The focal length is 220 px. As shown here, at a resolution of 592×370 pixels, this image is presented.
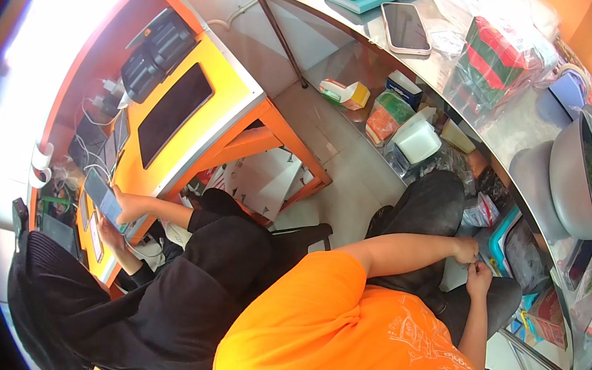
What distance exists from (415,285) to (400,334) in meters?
0.252

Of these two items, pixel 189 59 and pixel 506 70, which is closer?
pixel 506 70

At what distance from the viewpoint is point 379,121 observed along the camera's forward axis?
93.0 cm

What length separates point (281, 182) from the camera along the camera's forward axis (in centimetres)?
91.7

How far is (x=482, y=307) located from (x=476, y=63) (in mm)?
557

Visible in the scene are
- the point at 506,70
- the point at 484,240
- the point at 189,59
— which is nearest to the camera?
the point at 506,70

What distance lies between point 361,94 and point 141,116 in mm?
927

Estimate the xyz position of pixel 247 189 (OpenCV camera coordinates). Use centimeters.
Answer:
(-21.3, 2.0, 96.7)

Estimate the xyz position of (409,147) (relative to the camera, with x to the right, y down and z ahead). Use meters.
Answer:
(0.483, -0.165, 0.849)

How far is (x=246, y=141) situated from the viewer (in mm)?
480

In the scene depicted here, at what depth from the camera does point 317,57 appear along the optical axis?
1240mm

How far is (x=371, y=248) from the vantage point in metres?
0.397

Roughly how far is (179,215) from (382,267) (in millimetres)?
427

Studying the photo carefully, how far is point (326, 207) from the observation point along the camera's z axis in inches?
47.06

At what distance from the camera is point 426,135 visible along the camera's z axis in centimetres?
81.2

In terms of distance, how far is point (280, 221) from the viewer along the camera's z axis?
1.252 m

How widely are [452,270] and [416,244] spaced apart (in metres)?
0.813

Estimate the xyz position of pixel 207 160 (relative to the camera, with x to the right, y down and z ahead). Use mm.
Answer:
(-190, -51, 445)

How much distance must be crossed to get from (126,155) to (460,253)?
0.937 meters

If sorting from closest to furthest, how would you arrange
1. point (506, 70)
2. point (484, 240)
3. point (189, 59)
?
point (506, 70) < point (189, 59) < point (484, 240)

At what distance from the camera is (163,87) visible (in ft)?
1.652
